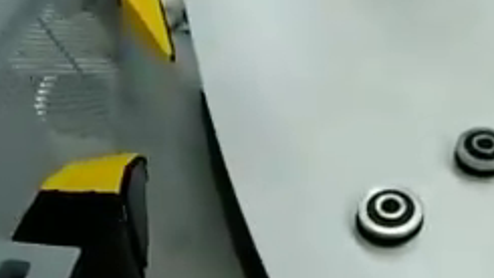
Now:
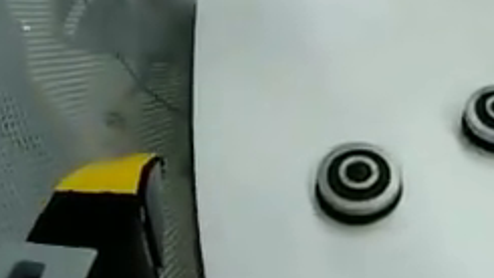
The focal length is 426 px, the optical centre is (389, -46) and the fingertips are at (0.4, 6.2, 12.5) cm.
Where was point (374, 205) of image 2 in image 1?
[405, 229]
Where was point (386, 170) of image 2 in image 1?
[410, 202]
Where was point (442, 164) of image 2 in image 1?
[446, 192]
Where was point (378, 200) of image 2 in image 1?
[407, 225]
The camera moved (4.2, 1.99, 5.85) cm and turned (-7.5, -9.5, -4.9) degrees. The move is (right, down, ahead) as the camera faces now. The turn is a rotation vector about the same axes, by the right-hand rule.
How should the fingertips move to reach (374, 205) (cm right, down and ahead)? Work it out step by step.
In image 1: (405, 229)
Lens distortion: large, but it has little effect on this depth
Corrected for the turn = (405, 229) rotated by (7.5, 9.5, 4.9) degrees = (453, 162)
Disparity in x = 453 - 374 = 79 px
Pixels from centre = 453 - 389 = 64 px
Depth = (focal length × move right - pixels from centre × move ahead) / disparity = (426 × 4.2 - 64 × 5.85) / 79 = (1789.2 - 374.4) / 79 = 1414.8 / 79 = 17.9 cm
Right of the camera ≈ -0.7 cm
Down from the camera ≈ 12.0 cm
Offset = (right, down, depth) - fingertips = (-0.7, 12.0, 17.9) - (0.4, 6.2, 12.5) = (-1.1, 5.8, 5.4) cm
Between the fingers? no
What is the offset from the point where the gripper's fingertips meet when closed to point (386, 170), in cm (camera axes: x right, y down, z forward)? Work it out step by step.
In image 1: (410, 202)
Lens distortion: large, but it has little effect on this depth
Corrected for the turn = (410, 202) rotated by (7.5, 9.5, 4.9) degrees = (460, 140)
Disparity in x = 460 - 386 = 74 px
Pixels from centre = 460 - 389 = 71 px
Depth = (focal length × move right - pixels from centre × move ahead) / disparity = (426 × 4.2 - 71 × 5.85) / 74 = (1789.2 - 415.35) / 74 = 1373.85 / 74 = 18.6 cm
Right of the camera ≈ -0.1 cm
Down from the camera ≈ 10.4 cm
Offset = (right, down, depth) - fingertips = (-0.1, 10.4, 18.6) - (0.4, 6.2, 12.5) = (-0.5, 4.2, 6.1) cm
Between the fingers? no
